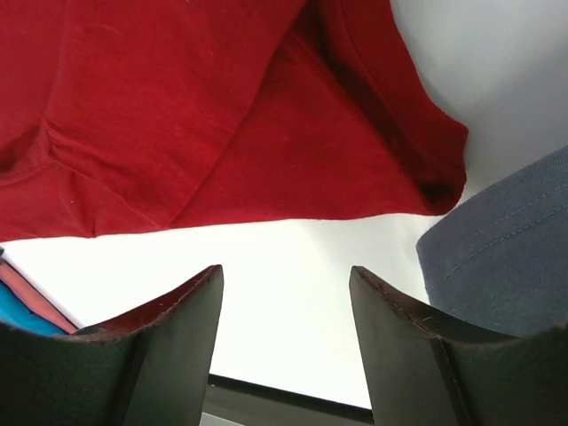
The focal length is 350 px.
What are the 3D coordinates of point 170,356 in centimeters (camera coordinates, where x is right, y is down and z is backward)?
(-2.8, 3.4, -8.4)

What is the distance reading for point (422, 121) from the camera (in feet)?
0.542

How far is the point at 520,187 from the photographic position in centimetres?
11.9

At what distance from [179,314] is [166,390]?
0.058 ft

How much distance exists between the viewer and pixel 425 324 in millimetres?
78

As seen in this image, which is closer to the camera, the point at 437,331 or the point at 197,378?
the point at 437,331

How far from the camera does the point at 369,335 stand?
11.3cm

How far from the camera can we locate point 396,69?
0.505 ft

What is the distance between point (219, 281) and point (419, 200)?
0.114m

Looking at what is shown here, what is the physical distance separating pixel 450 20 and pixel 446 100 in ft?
0.114

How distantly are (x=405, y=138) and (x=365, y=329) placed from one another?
0.324 feet

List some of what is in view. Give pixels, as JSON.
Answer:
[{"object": "red cloth", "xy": [222, 124]}]

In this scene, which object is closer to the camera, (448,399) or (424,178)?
(448,399)

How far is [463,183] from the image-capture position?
0.575 ft

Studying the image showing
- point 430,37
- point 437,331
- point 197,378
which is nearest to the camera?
point 437,331

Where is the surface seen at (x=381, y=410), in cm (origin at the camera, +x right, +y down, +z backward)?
(2.9, 5.8, -10.3)

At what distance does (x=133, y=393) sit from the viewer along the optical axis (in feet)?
0.209

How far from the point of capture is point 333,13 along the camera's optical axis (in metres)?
0.143
